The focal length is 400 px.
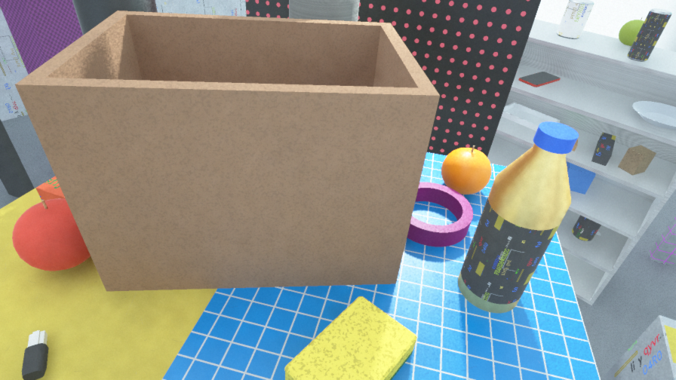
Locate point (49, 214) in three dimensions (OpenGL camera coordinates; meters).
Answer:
(-0.282, -0.024, -0.391)

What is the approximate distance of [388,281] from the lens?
435 millimetres

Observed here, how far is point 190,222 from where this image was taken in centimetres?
36.1

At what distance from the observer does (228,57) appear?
0.458m

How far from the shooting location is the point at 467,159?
1.775 feet

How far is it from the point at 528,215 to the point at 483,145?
1.924ft

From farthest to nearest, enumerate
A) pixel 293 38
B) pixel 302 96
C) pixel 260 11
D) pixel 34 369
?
pixel 260 11 → pixel 293 38 → pixel 34 369 → pixel 302 96

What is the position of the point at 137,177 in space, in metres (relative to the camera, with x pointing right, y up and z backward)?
(-0.164, 0.010, -0.327)

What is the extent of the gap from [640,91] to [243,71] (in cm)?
146.2

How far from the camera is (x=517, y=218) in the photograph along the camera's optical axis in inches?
13.55

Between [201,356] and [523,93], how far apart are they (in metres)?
1.357

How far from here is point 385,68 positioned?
42.7cm

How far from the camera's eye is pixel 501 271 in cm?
38.1

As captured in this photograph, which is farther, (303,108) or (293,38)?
(293,38)

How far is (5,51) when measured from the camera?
2181 mm

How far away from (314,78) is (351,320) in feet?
0.927
